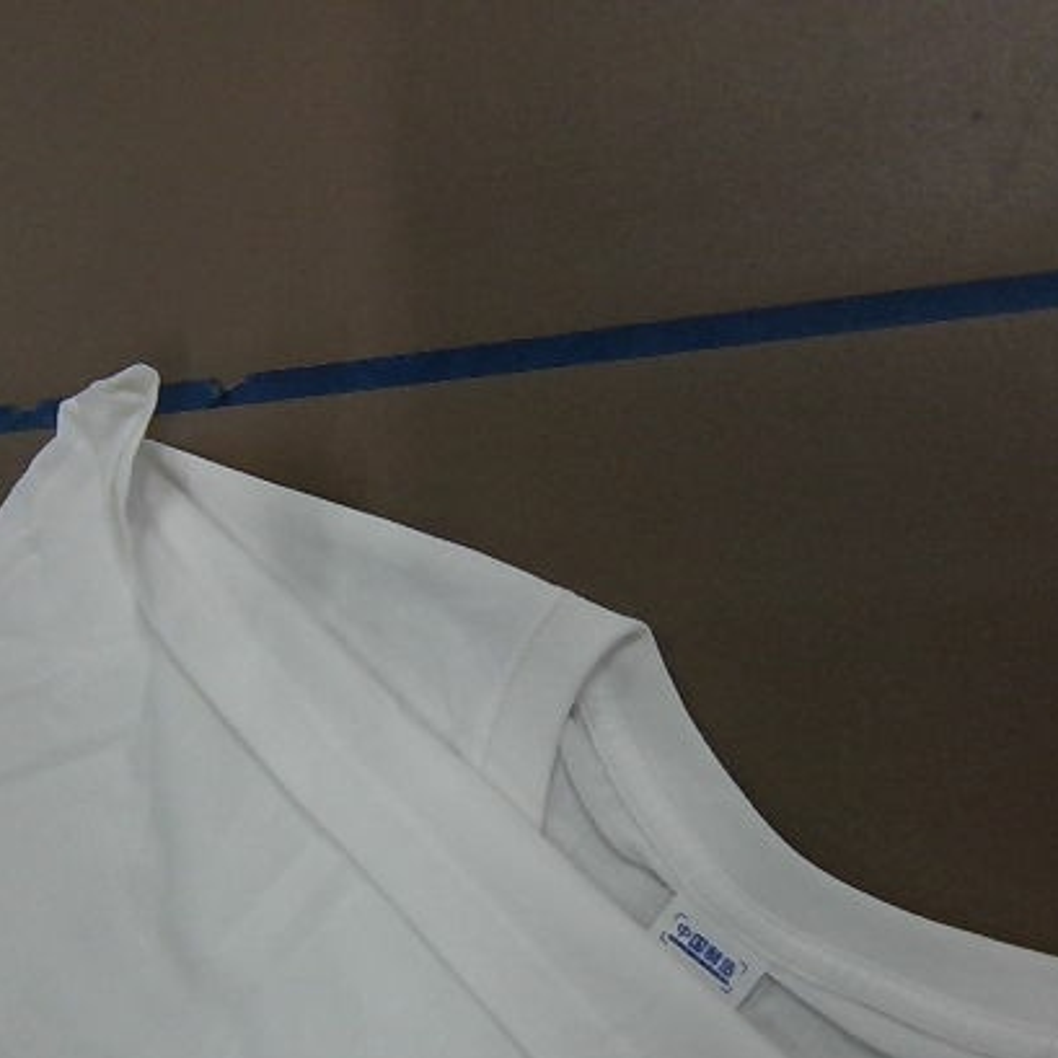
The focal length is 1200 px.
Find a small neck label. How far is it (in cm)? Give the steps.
Pixel: (684, 929)
Edge pixels: (667, 909), (747, 989)
Span in pixels = sqrt((747 - 667)**2 + (989 - 909)**2) = 113 px
Physical span ~ 2.9 cm
Distance from the camera = focal length * physical span / span in pixels = 1200 * 2.9 / 113 = 30.8 cm
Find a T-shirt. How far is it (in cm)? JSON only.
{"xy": [280, 873], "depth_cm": 35.4}
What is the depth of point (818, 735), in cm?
32.3
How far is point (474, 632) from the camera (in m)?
0.34
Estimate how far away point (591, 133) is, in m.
0.36
